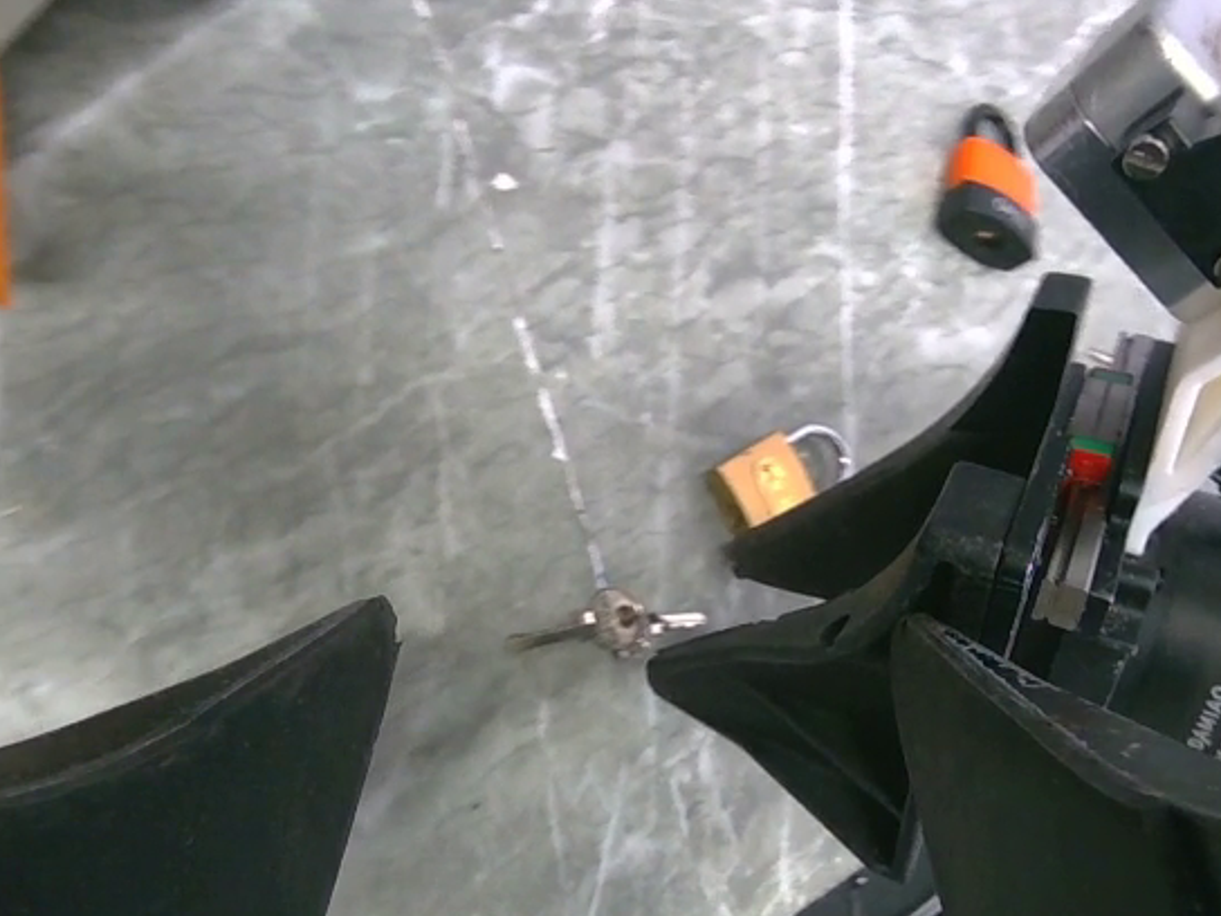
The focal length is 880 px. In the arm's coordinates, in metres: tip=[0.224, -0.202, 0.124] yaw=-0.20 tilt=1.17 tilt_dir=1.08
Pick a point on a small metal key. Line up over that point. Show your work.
Small metal key: at (618, 623)
Spot straight below the gripper: (433, 653)
Error right in the picture ≈ 0.057 m
Error up in the picture ≈ 0.012 m
Picture right, in the arm's axes = (cos(yaw), sin(yaw)) = (cos(-0.20), sin(-0.20)) = (0.980, -0.199)
Picture up, in the arm's axes = (-sin(yaw), cos(yaw)) = (0.199, 0.980)
Move = error right × picture right + error up × picture up = 0.057 × (0.980, -0.199) + 0.012 × (0.199, 0.980) = (0.058, 0.000) m
New position = tip + move = (0.224, -0.202) + (0.058, 0.000) = (0.282, -0.202) m
Length of the move = √(0.058² + 0.000²) = 0.058 m
Lined up before moving (within 0.02 m)? 0.058 ≥ 0.02, so no
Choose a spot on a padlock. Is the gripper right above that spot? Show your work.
Padlock: at (762, 481)
Spot straight below the gripper: (433, 653)
Error right in the picture ≈ 0.102 m
Error up in the picture ≈ 0.060 m
Picture right, in the arm's axes = (cos(yaw), sin(yaw)) = (cos(-0.20), sin(-0.20)) = (0.980, -0.199)
Picture up, in the arm's axes = (-sin(yaw), cos(yaw)) = (0.199, 0.980)
Move = error right × picture right + error up × picture up = 0.102 × (0.980, -0.199) + 0.060 × (0.199, 0.980) = (0.112, 0.039) m
New position = tip + move = (0.224, -0.202) + (0.112, 0.039) = (0.336, -0.163) m
Length of the move = √(0.112² + 0.039²) = 0.119 m
Lined up (within 0.02 m)? 0.119 ≥ 0.02, so no
